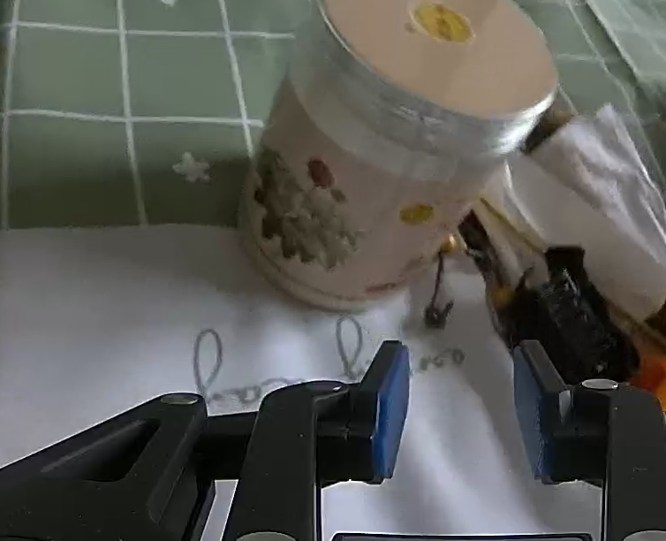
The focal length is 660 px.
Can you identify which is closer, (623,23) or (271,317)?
(271,317)

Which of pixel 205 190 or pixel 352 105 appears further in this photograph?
pixel 205 190

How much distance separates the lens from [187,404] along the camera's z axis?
0.097 m

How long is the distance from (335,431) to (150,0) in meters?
0.244

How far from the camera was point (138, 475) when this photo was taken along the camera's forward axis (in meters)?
0.077

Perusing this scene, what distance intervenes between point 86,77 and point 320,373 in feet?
0.473

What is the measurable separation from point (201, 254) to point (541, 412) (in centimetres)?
14.3

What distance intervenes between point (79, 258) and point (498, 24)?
0.148 metres

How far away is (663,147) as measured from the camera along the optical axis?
1.119 ft

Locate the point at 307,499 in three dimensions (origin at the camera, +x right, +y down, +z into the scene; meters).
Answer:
(-0.004, 0.027, 0.074)

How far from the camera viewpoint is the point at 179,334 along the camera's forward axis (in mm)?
201

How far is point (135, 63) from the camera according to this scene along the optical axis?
253 millimetres

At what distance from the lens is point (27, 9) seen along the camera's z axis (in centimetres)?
24.7

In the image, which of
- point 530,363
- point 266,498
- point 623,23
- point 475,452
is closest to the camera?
point 266,498

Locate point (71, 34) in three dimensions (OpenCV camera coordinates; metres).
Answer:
(-0.113, -0.093, 0.249)

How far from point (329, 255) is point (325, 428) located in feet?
0.361

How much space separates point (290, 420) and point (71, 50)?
0.212 meters

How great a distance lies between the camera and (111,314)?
0.643ft

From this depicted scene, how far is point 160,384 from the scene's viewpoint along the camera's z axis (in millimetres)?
190

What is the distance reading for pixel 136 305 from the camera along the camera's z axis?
0.201m

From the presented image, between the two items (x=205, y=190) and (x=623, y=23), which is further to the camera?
(x=623, y=23)

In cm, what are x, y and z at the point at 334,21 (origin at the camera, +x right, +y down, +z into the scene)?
(-0.1, -6.1, 15.5)

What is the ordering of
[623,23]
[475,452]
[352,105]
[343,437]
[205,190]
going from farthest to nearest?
[623,23], [205,190], [475,452], [352,105], [343,437]
